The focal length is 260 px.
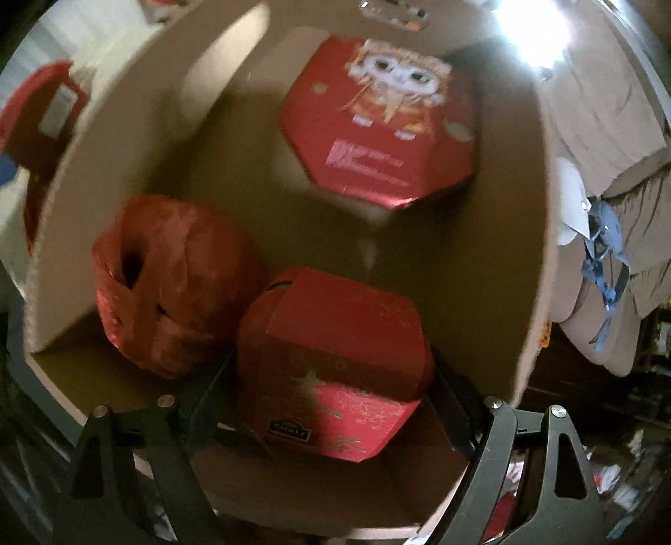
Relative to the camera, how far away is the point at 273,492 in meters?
0.088

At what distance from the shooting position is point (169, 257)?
0.093 m

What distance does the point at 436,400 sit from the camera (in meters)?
0.087

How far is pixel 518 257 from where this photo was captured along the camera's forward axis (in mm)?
99

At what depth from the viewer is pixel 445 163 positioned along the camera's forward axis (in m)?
0.166

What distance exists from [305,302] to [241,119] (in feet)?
0.611

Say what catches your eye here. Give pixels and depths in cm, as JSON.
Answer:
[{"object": "cardboard box", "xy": [533, 268], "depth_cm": 8.7}]

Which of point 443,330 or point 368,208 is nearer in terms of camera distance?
point 443,330

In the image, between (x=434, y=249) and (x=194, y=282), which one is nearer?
(x=194, y=282)

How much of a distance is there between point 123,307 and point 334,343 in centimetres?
9.8

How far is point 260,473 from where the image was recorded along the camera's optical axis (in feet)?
0.320

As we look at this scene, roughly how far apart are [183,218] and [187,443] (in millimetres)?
87

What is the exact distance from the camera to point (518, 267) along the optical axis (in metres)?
0.097

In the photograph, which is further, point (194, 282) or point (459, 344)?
point (459, 344)

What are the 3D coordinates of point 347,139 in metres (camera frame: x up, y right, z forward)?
(0.100, 0.014, 0.167)

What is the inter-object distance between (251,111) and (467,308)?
0.227m

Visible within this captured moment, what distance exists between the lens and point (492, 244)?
0.404 feet

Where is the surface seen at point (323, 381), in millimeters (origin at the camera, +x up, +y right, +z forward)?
(-35, -1, 84)
